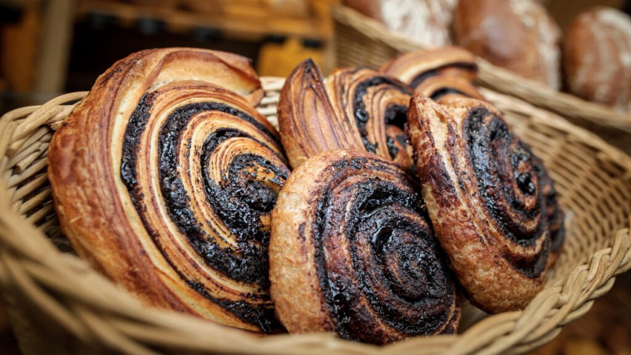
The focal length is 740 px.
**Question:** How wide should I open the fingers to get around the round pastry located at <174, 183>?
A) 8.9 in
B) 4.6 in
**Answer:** B

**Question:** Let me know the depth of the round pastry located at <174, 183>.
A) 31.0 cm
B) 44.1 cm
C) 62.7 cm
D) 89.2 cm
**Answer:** A

